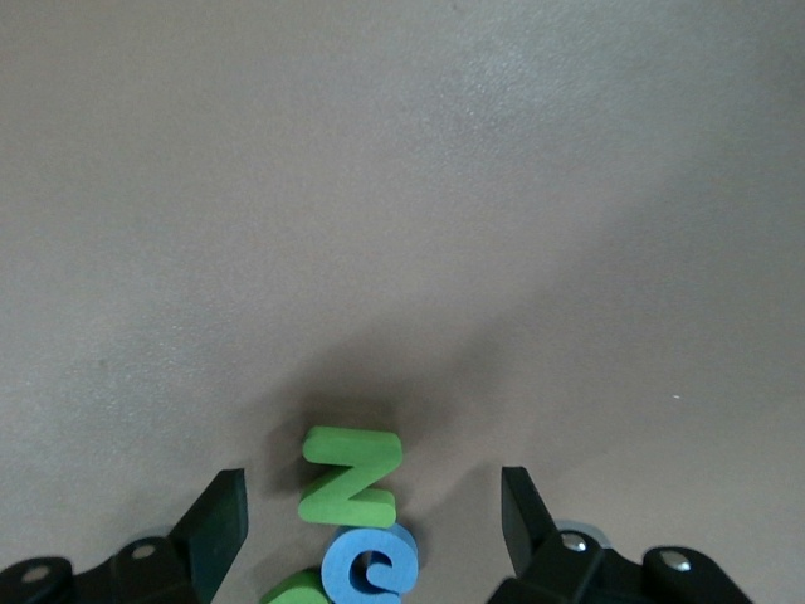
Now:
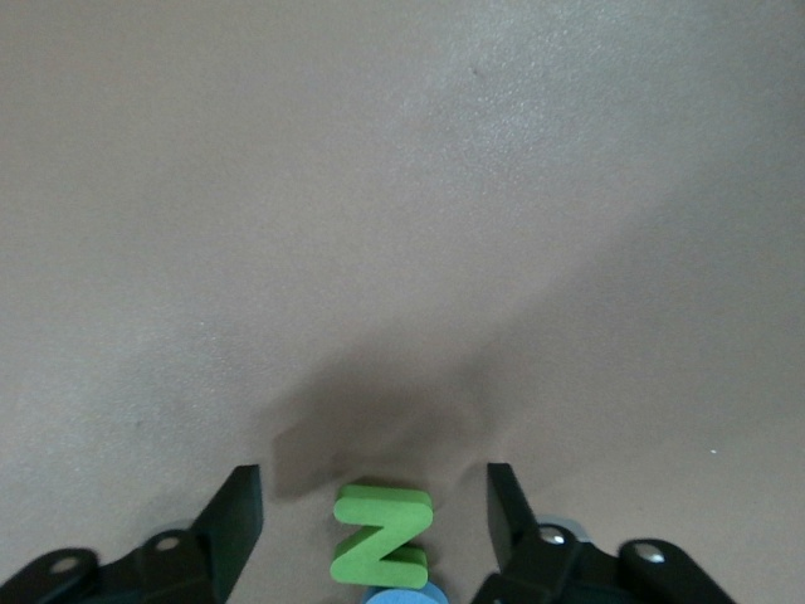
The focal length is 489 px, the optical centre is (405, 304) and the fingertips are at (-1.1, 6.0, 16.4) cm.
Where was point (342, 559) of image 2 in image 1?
[311, 499]
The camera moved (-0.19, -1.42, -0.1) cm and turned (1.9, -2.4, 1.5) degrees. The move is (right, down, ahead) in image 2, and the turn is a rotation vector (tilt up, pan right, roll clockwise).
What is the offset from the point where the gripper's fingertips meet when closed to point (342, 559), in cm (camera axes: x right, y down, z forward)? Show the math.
Same point in image 1: (311, 499)
Lens distortion: small
With the camera's turn undone = (311, 499) rotated by (-1.9, 2.4, -1.5) degrees = (336, 519)
Disparity in y = 519 − 559 = -40 px
Pixels from centre = 519 − 304 = 215 px
Depth = (focal length × move down − pixels from centre × move ahead) / disparity = (489 × (-1.42) − 215 × (-0.1)) / (-40) = (-694.38 − (-21.5)) / (-40) = -672.88 / (-40) = 16.8 cm
Right of the camera = (x − centre x) × depth / focal length = (342 − 405) × 16.8 / 489 = -2.2 cm
Down from the camera = (y − centre y) × depth / focal length = (559 − 304) × 16.8 / 489 = 8.8 cm
Offset = (right, down, depth) − fingertips = (-2.2, 8.8, 16.8) − (-1.1, 6.0, 16.4) = (-1.1, 2.8, 0.4) cm
Between the fingers? no
